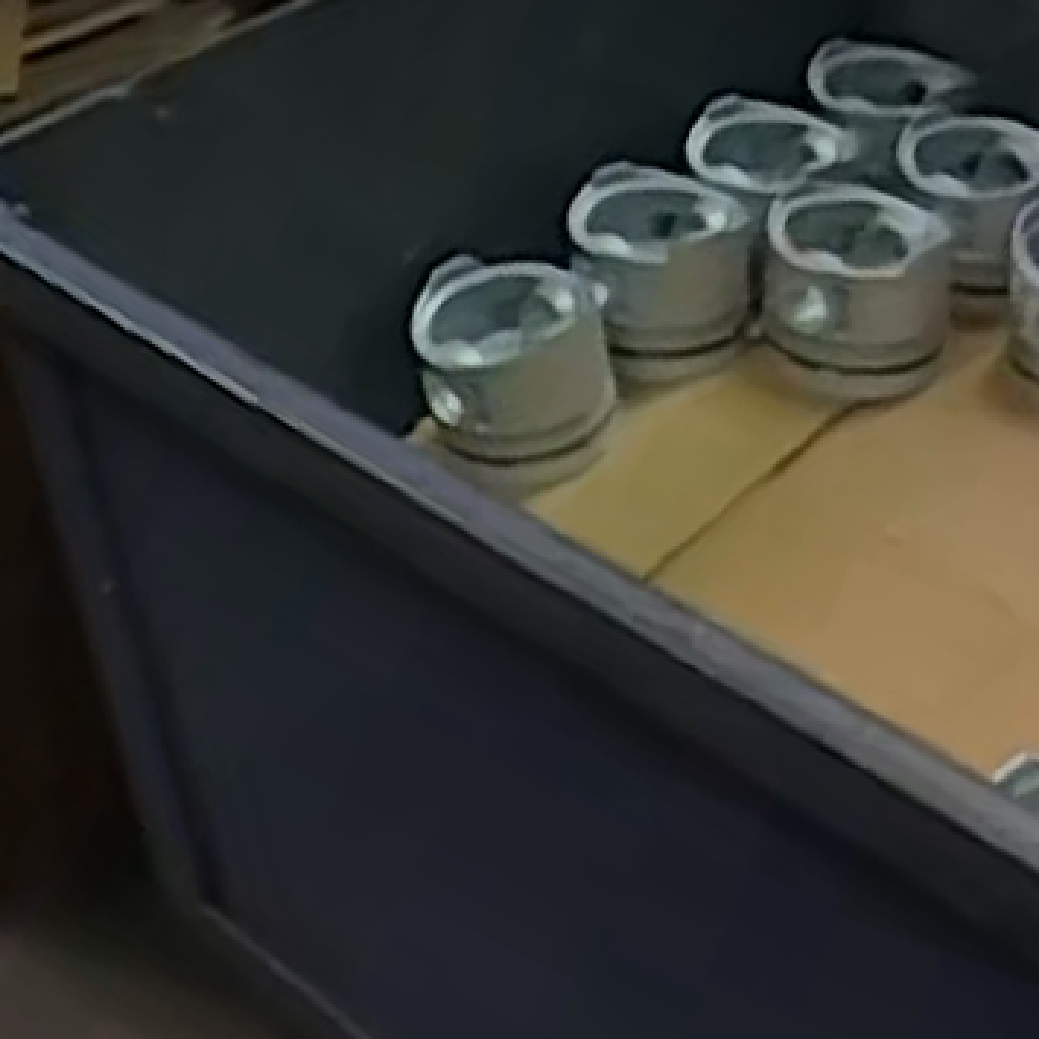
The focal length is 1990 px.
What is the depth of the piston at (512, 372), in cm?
112.9
